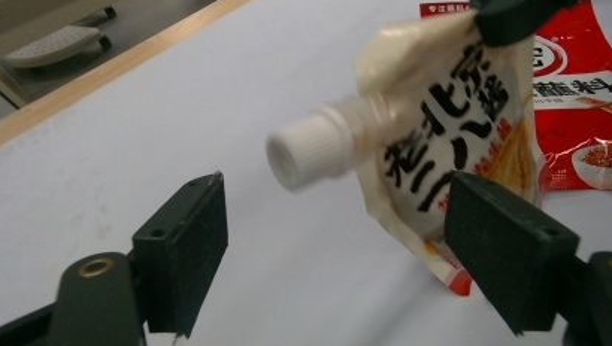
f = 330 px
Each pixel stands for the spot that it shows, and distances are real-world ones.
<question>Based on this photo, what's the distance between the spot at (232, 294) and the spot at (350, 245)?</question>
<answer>about 81 millimeters</answer>
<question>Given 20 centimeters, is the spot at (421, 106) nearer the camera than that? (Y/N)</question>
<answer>Y</answer>
